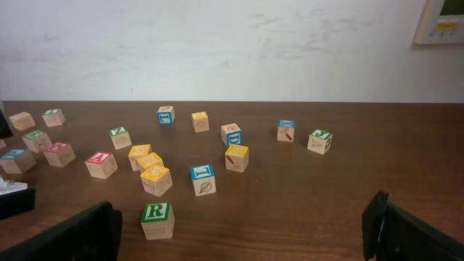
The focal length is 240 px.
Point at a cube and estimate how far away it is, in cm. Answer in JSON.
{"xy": [201, 171], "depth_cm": 33.7}
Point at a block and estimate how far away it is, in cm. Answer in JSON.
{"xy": [158, 214], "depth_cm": 27.4}
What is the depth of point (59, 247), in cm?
6.2
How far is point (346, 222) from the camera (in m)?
0.290
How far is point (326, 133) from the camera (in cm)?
42.0
